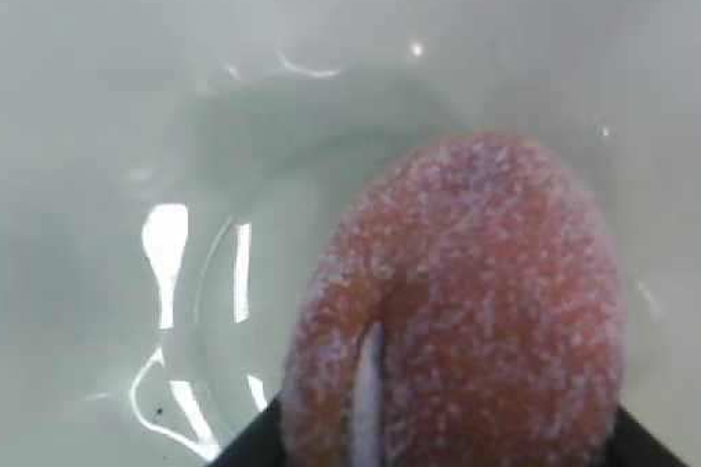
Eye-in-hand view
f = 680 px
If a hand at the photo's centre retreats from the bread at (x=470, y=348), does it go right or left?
Left.
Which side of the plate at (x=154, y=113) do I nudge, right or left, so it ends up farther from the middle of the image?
Right.
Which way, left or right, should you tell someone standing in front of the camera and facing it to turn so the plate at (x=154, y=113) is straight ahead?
Right.
